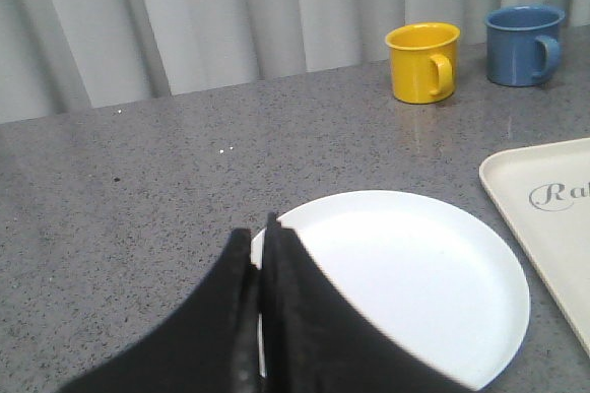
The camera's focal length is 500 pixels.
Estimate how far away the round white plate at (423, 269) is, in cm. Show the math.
Actual size ≈ 17.5 cm
Opposite edges: (328, 196), (519, 344)
Size in pixels = √((519 - 328)² + (344 - 196)²) = 242 px
Distance = focal length · actual size / size in pixels = 500 · 17.5 / 242 = 36.2 cm
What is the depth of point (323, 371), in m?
0.06
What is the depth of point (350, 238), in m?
0.39
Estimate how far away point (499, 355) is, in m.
0.28
